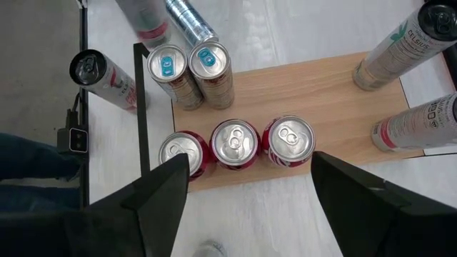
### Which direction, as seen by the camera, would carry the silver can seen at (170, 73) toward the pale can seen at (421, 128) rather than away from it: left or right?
right

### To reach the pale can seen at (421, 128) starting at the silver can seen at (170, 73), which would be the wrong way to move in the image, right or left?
left

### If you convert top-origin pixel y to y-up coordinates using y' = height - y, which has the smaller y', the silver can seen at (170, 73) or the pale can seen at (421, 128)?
the pale can

